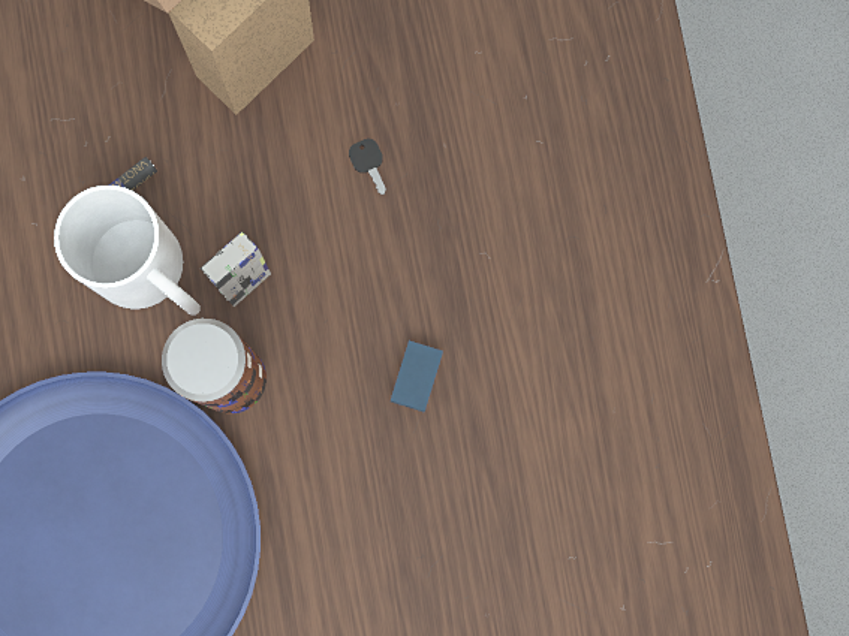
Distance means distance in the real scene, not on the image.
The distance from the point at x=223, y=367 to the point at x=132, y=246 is 192 millimetres.
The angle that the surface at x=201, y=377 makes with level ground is 0°.
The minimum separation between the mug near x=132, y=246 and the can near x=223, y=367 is 21 millimetres.
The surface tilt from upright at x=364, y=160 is 89°.
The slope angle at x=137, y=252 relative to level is 0°.
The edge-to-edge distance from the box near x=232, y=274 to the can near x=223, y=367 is 29 millimetres.
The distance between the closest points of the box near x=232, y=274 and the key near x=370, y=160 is 103 millimetres.
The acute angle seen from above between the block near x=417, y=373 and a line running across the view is 73°.
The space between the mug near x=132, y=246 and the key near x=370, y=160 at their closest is 148 millimetres.
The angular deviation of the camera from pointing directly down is 9°.
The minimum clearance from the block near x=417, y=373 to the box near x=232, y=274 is 118 millimetres.
